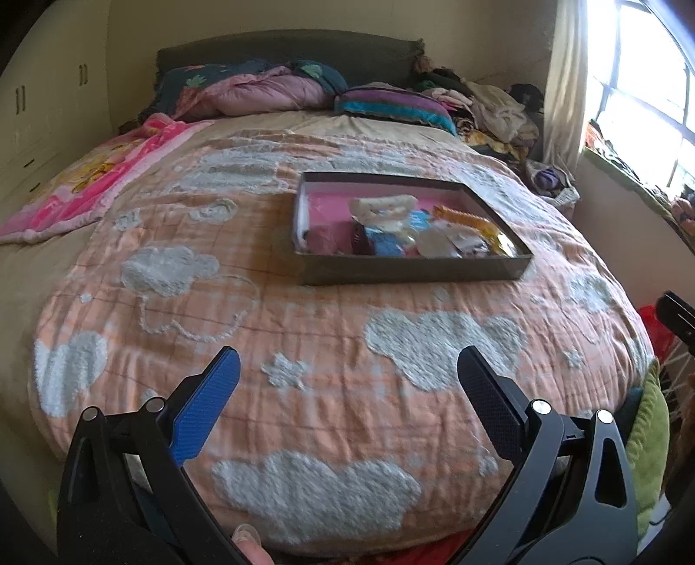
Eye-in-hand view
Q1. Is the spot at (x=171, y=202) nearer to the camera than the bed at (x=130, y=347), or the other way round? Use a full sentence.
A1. Between the bed at (x=130, y=347) and the spot at (x=171, y=202), the lens is nearest to the bed at (x=130, y=347).

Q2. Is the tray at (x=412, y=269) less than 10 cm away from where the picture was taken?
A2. Nope

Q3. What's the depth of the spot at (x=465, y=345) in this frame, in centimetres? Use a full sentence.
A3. The spot at (x=465, y=345) sits 23.9 cm from the camera.

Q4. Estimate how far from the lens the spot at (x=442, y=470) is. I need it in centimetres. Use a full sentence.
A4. In camera coordinates, the spot at (x=442, y=470) has a depth of 15.8 cm.

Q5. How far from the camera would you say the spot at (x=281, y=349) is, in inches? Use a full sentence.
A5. The range from the camera to the spot at (x=281, y=349) is 8.5 in.

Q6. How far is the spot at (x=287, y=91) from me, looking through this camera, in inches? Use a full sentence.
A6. The spot at (x=287, y=91) has a depth from the camera of 42.3 in.

